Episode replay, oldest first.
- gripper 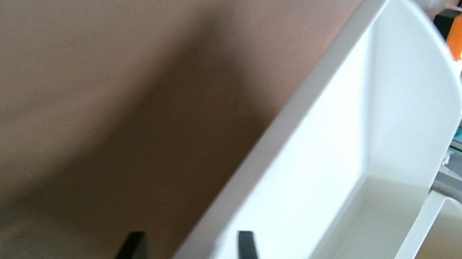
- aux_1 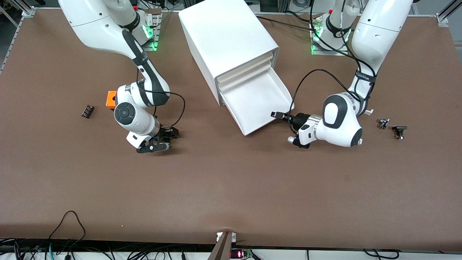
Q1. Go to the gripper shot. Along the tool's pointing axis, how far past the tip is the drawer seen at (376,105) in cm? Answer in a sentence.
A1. The fingertips would draw even with the drawer seen at (376,105) after a forward move of 11.2 centimeters.

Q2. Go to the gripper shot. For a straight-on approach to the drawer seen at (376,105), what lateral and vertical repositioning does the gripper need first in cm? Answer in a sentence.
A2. The lateral and vertical move bringing the gripper in line with the drawer seen at (376,105) is 13.4 centimeters to the right and 6.2 centimeters up.

